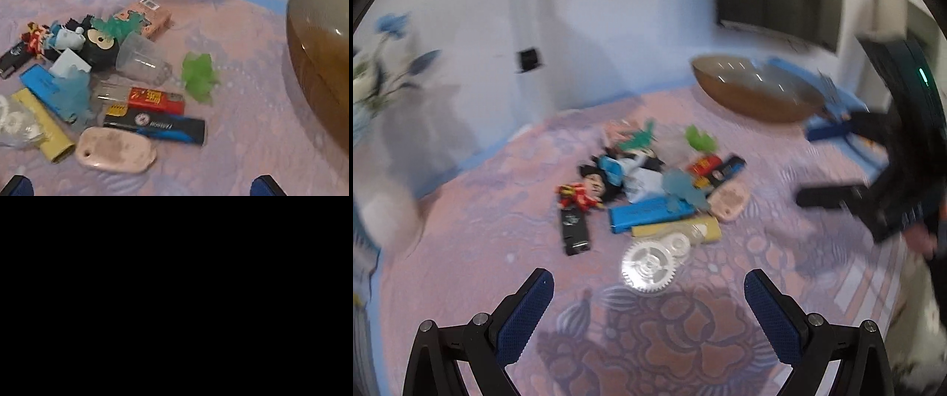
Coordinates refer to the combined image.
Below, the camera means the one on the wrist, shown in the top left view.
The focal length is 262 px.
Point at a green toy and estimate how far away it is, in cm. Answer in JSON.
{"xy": [200, 74], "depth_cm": 22.9}
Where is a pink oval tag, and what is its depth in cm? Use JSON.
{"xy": [116, 152], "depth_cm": 18.8}
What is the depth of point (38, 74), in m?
0.23
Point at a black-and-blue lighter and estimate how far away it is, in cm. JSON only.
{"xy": [158, 128], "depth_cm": 20.1}
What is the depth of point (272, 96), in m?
0.23
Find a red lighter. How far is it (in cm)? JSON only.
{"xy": [156, 100], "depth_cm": 21.7}
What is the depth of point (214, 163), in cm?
19.2
